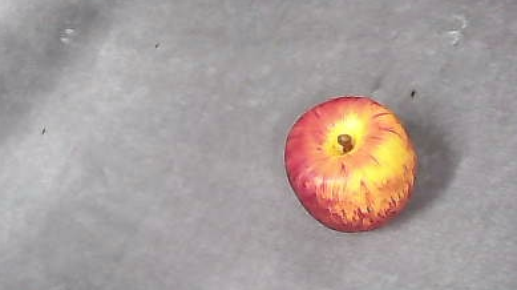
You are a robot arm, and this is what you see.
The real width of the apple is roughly 0.066 m.
